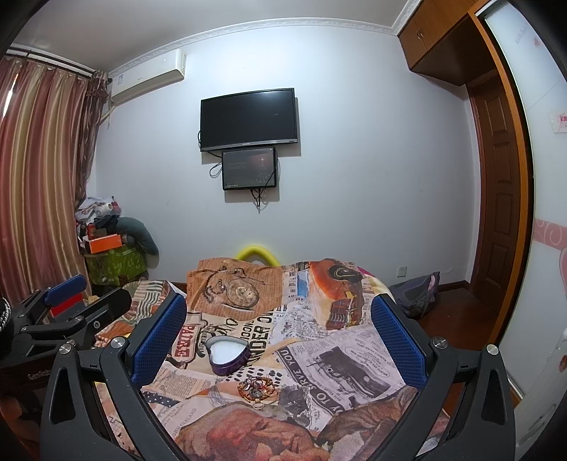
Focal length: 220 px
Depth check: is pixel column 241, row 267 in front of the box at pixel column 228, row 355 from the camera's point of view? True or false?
False.

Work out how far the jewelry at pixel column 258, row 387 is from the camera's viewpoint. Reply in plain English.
Around 31.2 centimetres.

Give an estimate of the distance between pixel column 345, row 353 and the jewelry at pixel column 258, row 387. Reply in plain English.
Just about 20.9 centimetres.

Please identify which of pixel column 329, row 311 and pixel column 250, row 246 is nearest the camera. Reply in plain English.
I'd say pixel column 329, row 311.

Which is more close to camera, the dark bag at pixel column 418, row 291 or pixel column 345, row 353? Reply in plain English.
Looks like pixel column 345, row 353.

